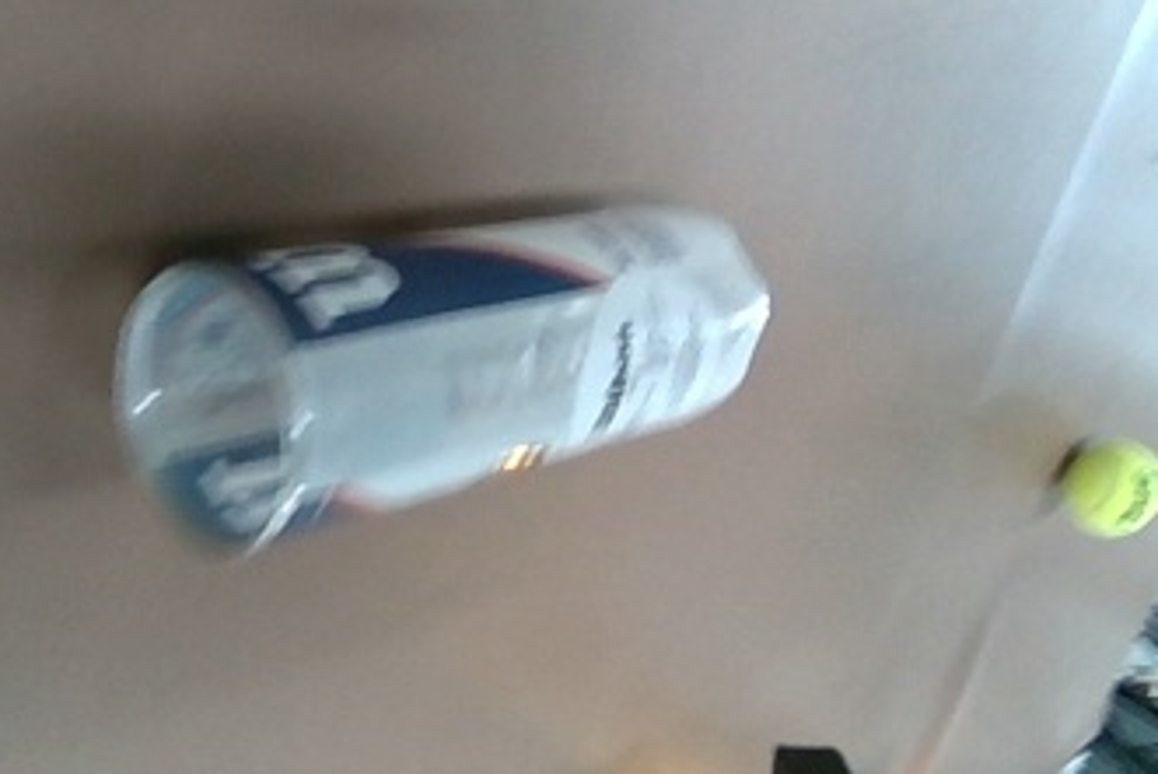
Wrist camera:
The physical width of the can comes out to 6.9 centimetres.
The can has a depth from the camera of 35.3 centimetres.
